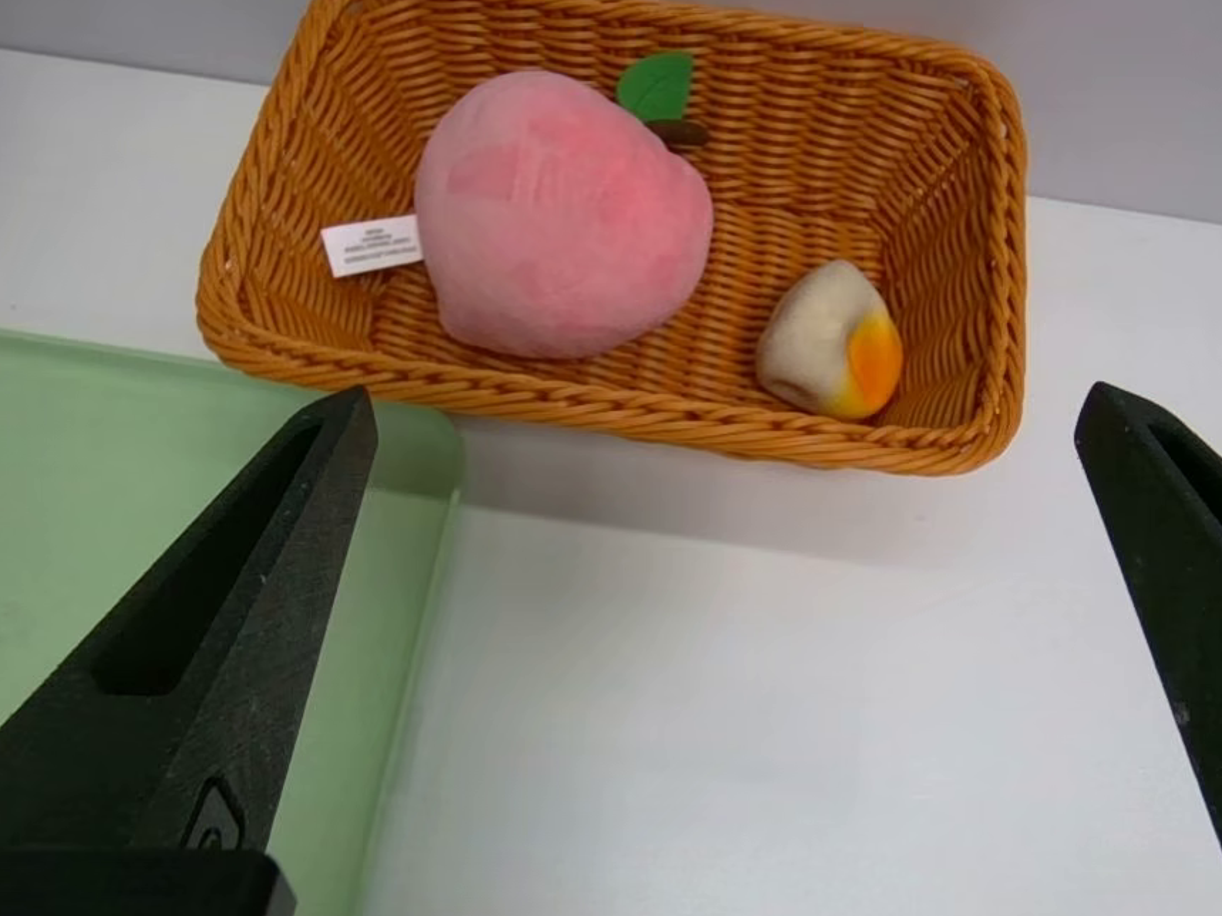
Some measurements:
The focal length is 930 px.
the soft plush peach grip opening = 116 millimeters
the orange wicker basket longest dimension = 299 millimeters
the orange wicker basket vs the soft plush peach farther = The orange wicker basket
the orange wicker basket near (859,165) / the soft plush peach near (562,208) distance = 161 millimeters
